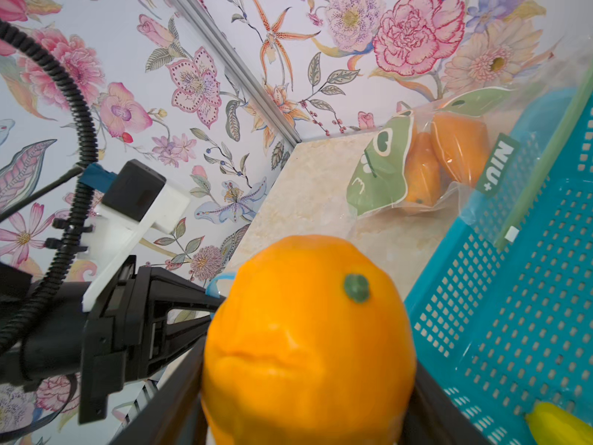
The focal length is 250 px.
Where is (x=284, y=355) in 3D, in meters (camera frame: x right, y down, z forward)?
(-0.003, 0.031, 0.063)

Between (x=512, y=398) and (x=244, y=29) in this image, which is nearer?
(x=512, y=398)

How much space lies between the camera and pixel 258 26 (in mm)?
547

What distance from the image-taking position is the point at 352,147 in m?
0.61

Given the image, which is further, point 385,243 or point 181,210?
point 385,243

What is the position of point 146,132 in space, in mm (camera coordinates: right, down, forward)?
(-339, -190, 574)

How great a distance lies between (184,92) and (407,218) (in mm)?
580

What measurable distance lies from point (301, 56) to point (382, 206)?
1.277ft

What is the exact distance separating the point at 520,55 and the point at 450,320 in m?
0.39

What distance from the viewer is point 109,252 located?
0.566 ft

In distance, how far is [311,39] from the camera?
50.8 cm

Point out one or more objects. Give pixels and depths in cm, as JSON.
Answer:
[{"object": "smooth orange oval mango", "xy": [307, 347], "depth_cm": 6.2}]

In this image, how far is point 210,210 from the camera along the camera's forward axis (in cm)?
69.5

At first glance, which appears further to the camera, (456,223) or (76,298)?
(456,223)

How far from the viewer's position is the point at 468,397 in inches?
2.57

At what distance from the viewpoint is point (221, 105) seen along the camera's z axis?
0.68m

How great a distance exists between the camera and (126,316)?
0.16 meters

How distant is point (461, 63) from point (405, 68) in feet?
0.31
